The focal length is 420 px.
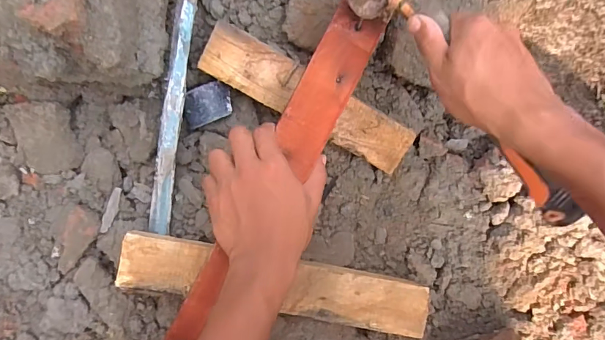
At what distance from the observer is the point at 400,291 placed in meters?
0.462

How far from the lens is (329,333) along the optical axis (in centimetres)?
48.5

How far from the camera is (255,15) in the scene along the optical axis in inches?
19.34

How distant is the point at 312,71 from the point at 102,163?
0.246 meters

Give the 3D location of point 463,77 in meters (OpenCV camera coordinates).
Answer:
(0.120, -0.069, 0.317)

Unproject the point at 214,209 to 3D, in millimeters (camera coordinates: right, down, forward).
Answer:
(-81, 37, 388)

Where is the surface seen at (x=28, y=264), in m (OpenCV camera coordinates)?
(-0.290, 0.101, 0.450)

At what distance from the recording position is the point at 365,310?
1.484ft

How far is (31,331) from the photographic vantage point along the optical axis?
44.4 cm

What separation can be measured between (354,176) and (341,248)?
0.288 ft

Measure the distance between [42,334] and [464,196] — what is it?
492 mm

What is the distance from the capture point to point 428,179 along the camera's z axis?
1.689 ft

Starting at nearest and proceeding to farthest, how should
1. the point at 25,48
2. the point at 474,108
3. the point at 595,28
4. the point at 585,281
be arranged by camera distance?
the point at 474,108 → the point at 25,48 → the point at 595,28 → the point at 585,281

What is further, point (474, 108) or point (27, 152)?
point (27, 152)

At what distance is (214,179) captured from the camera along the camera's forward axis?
39.3cm

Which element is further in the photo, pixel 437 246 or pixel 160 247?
pixel 437 246

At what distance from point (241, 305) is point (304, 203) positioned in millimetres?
107

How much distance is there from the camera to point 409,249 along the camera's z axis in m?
0.509

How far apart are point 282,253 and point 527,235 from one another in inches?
11.81

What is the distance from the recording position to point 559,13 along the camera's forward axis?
1.482ft

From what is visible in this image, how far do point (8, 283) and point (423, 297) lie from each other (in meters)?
0.441

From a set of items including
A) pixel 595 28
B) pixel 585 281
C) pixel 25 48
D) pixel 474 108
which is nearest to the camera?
pixel 474 108

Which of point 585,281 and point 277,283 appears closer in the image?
point 277,283
